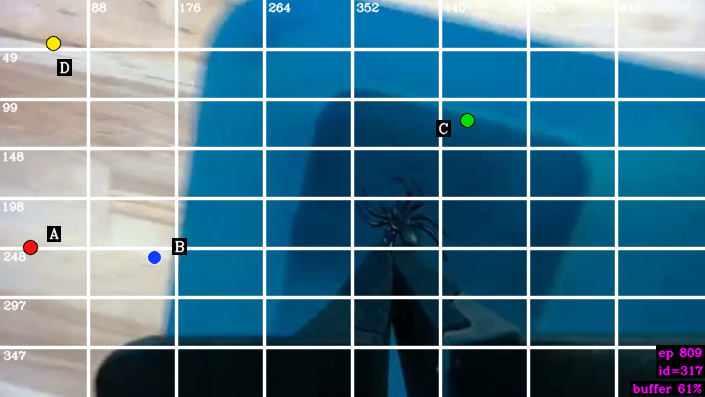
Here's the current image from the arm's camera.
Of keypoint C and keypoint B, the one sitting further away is keypoint B.
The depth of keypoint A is eighteen centimetres.
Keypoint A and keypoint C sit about twenty-one centimetres from each other.
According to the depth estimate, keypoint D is sixteen centimetres from the camera.
